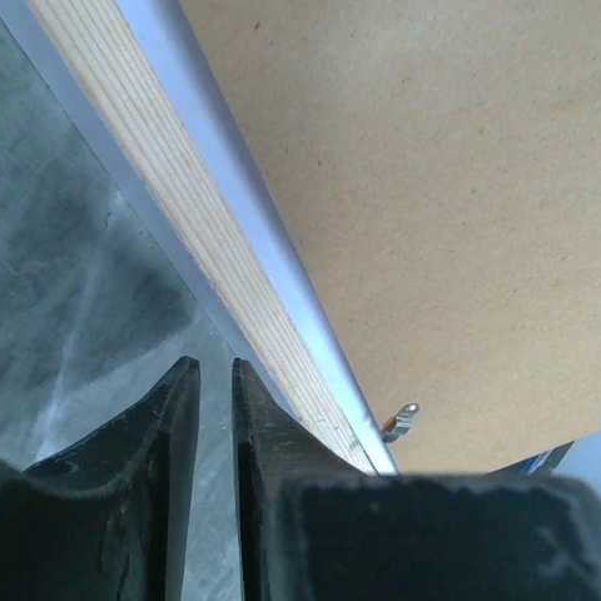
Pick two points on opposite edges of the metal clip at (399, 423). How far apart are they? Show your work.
Real span ≈ 2.1 cm
Edge pixels: (382, 440), (418, 407)
Apparent span = √((418 - 382)² + (440 - 407)²) = 49 px
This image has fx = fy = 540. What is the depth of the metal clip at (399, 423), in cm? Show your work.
Depth = focal length · real span / apparent span = 540 · 2.1 / 49 = 23.1 cm
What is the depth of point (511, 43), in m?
0.137
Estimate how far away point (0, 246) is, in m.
0.123
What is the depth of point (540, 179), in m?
0.162
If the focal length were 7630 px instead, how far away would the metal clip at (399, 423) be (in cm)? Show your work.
Depth = focal length · real span / apparent span = 7630 · 2.1 / 49 = 327.0 cm
